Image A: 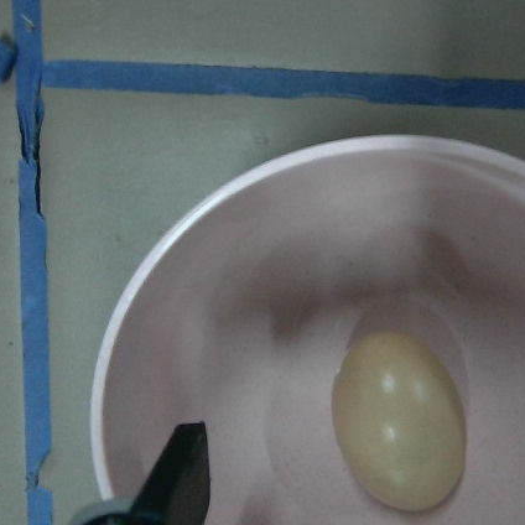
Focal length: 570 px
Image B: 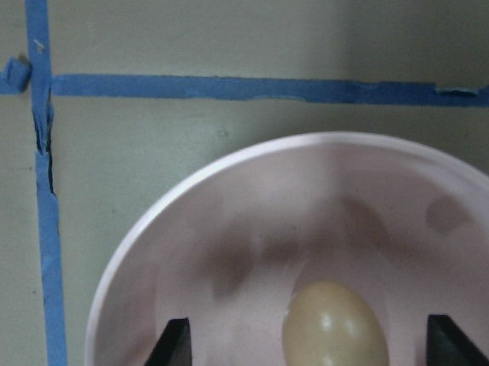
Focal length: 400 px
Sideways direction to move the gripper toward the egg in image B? right
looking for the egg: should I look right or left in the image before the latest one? right
